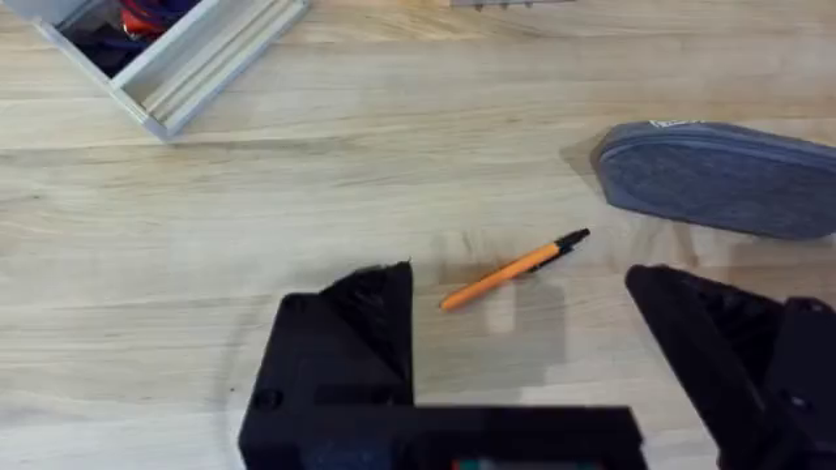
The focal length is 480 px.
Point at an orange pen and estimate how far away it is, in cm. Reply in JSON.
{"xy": [515, 269], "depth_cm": 41.2}
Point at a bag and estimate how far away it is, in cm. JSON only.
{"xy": [719, 176], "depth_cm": 36.5}
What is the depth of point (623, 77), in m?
0.453
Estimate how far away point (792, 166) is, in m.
0.351
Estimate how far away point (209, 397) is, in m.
0.391
